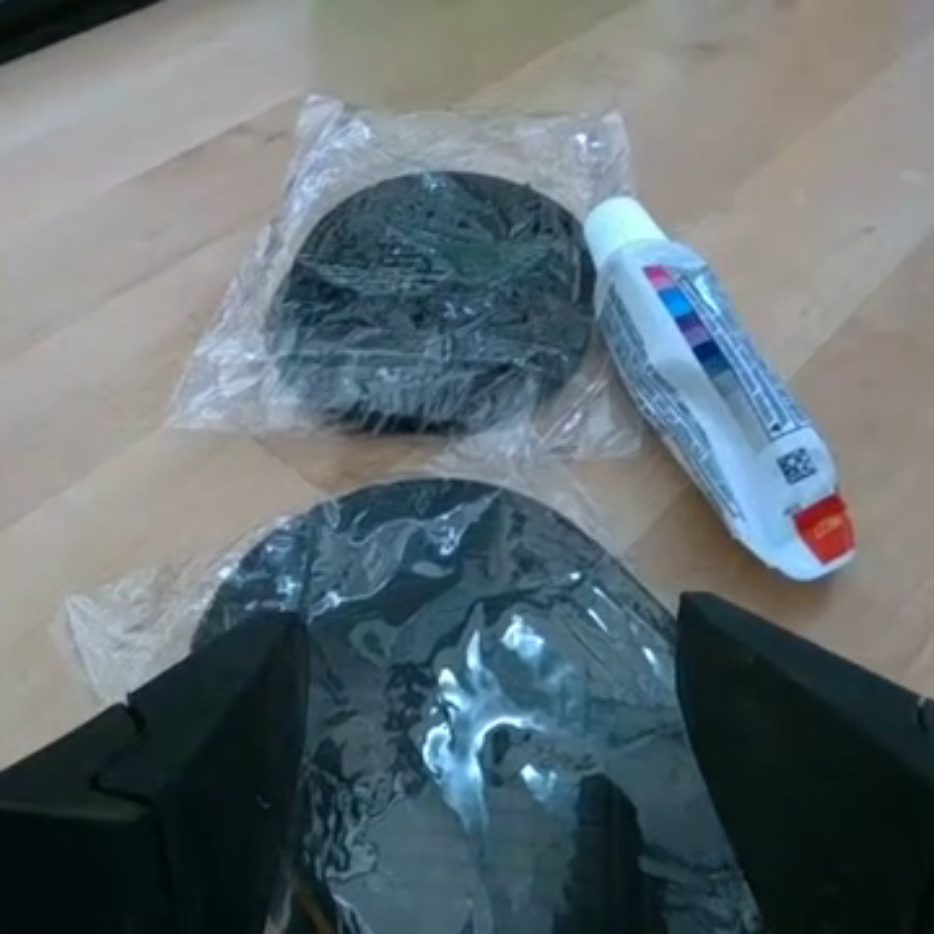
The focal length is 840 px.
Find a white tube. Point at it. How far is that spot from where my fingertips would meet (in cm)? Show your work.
Where the fingertips would meet: at (487, 624), depth: about 11.0 cm
White tube: at (712, 390), depth: about 14.2 cm
Forward = object depth - fingertip depth = 14.2 - 11.0 = 3.2 cm
Right of the fingertips: about 4.1 cm
Down from the fingertips: about -3.4 cm
Distance = sqrt(forward^2 + right^2 + down^2) = sqrt(3.2^2 + 4.1^2 + (-3.4)^2) = 6.2 cm
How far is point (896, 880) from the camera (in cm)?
6.5
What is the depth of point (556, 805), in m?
0.116
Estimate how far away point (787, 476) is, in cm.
13.5
